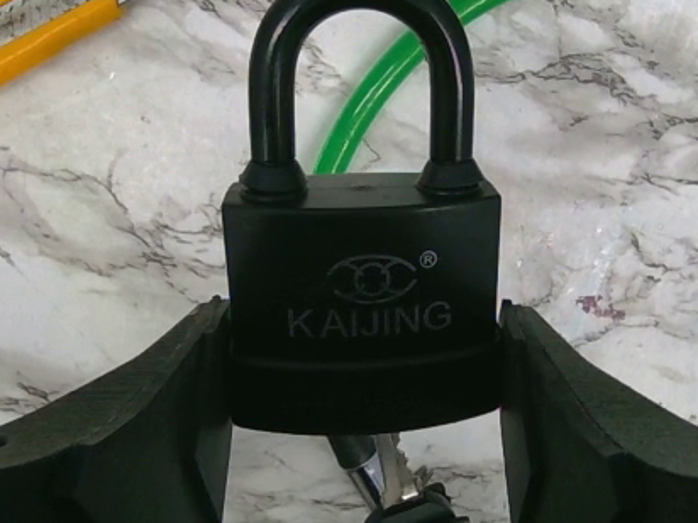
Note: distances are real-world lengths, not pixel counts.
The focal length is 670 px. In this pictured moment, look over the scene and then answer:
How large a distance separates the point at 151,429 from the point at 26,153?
22.0 cm

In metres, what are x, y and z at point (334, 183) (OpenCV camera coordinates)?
(-0.003, -0.016, 0.134)

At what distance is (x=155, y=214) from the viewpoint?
28.4 cm

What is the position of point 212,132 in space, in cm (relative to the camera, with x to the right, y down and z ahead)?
(-5.4, -5.2, 27.0)

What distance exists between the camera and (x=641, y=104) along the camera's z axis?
10.33 inches

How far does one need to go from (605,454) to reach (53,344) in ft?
0.952

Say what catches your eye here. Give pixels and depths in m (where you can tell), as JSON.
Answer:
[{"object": "black padlock", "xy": [363, 280], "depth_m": 0.124}, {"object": "thin silver blade", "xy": [392, 473]}]

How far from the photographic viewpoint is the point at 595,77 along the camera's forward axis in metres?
0.258

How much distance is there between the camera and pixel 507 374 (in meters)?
0.124

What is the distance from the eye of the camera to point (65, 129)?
0.885 ft

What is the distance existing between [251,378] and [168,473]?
35 mm

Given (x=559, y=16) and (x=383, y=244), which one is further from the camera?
(x=559, y=16)

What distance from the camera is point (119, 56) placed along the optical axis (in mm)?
258

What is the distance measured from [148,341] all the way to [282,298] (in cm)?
20.1

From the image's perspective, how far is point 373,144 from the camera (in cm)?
27.1

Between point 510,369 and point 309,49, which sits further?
point 309,49

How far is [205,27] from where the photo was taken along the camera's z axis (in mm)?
253

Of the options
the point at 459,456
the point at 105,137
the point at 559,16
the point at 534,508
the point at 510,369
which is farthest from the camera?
the point at 459,456
